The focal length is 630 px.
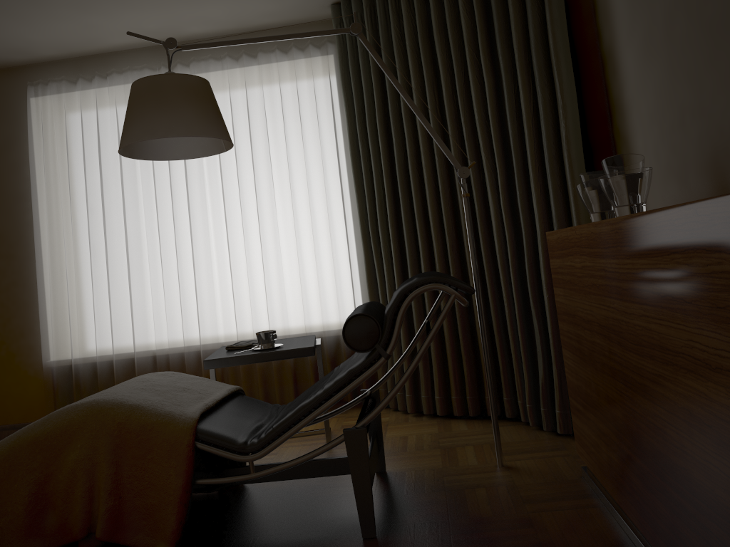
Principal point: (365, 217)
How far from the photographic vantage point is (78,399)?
3987mm

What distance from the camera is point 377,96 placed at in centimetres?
362

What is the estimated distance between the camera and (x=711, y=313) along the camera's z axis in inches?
42.2

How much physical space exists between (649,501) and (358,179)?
2564 mm

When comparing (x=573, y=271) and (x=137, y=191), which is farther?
(x=137, y=191)

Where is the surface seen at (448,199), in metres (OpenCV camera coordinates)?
(0.44, -0.09, 3.31)

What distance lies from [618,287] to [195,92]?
1704mm

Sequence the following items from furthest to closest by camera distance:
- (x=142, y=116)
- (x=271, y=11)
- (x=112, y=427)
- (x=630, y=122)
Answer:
(x=271, y=11) → (x=630, y=122) → (x=142, y=116) → (x=112, y=427)

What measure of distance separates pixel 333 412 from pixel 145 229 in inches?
80.9

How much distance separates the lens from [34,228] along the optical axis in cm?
410

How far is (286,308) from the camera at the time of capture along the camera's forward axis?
3.91 metres

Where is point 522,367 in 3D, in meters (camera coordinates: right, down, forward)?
(0.76, 0.73, 3.04)

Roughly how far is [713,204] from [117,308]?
3.72 metres

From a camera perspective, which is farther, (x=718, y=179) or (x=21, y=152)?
(x=21, y=152)

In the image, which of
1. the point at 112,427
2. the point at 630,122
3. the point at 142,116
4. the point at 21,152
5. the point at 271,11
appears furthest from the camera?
the point at 21,152

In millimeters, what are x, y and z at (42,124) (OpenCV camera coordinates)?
(-2114, -607, 4126)

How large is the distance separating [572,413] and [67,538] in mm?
1772

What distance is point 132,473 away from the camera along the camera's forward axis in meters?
2.06

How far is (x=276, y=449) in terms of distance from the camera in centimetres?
312

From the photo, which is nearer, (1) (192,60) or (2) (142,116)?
(2) (142,116)

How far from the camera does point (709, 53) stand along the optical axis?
1858 millimetres

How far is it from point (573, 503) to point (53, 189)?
11.7 feet

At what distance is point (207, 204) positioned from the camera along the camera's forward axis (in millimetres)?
4020
